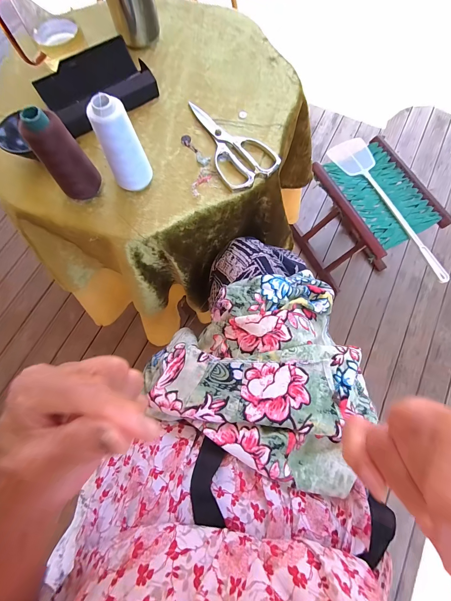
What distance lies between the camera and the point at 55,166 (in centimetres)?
30.3

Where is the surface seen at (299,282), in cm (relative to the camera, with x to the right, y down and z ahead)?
(10.7, -2.6, 38.5)

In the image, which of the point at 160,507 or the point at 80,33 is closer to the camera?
the point at 160,507

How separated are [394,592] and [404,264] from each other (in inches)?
35.91

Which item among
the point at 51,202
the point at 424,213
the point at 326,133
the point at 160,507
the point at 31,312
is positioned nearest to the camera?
the point at 160,507

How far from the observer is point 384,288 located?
92.1cm

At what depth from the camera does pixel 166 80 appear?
427 mm

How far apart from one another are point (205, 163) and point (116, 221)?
0.151 m

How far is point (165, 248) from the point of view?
372mm

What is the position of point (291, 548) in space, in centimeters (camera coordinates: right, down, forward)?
(5.8, 21.8, 23.3)

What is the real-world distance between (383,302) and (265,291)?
0.738 metres

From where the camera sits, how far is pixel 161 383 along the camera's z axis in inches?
13.10

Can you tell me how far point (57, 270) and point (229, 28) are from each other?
52.5 cm

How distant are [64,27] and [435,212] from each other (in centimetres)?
83.6

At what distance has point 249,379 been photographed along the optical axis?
322 mm

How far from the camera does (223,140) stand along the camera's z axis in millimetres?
389

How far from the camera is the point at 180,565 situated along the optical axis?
0.701 feet

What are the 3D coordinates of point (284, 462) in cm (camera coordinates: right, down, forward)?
(6.3, 17.5, 28.7)

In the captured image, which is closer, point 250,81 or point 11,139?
point 11,139

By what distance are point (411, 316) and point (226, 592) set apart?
3.103 ft

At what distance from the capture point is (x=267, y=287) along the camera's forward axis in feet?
1.169

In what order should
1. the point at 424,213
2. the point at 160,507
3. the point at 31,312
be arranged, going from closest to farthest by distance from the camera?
the point at 160,507
the point at 424,213
the point at 31,312

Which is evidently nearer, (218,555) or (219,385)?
(218,555)
